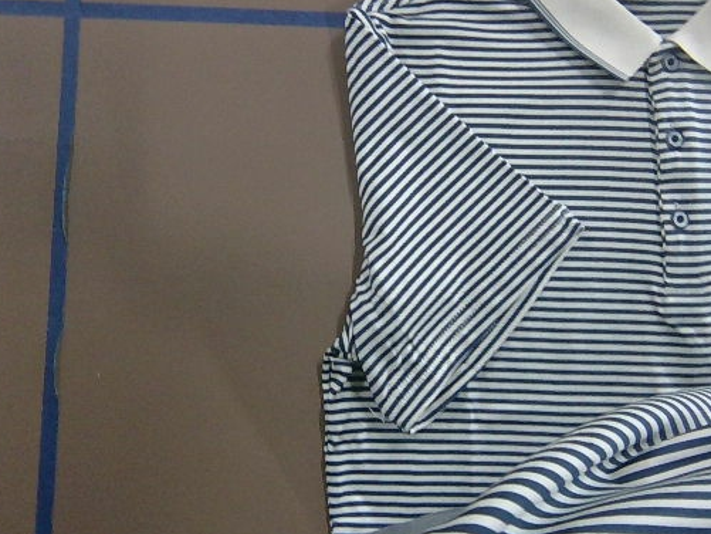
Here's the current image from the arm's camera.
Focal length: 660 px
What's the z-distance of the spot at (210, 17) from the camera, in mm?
417

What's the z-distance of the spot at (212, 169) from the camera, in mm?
409

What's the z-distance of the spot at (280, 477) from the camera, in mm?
396

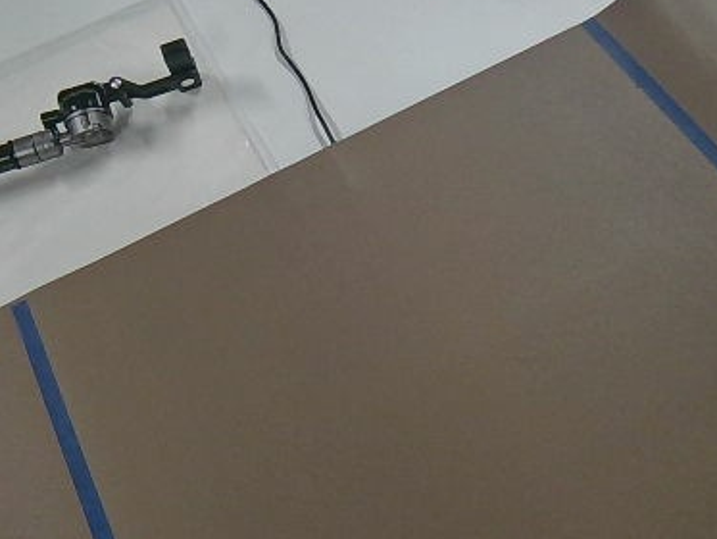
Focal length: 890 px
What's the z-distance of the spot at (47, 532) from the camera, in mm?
462

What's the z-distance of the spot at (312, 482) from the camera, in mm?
462

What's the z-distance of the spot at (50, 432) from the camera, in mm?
490

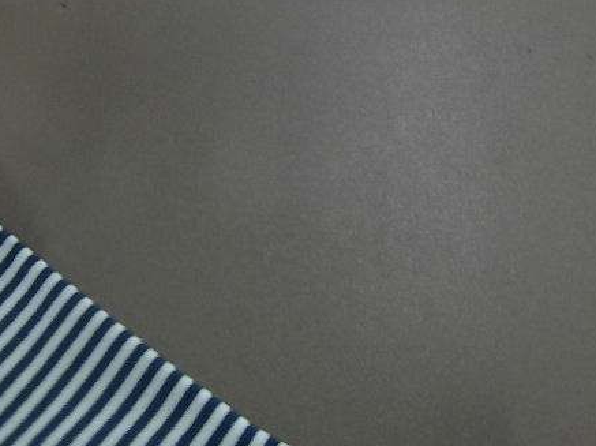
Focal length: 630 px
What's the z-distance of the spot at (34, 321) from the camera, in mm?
181

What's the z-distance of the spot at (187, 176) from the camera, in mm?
202

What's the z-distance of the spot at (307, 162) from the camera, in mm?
205

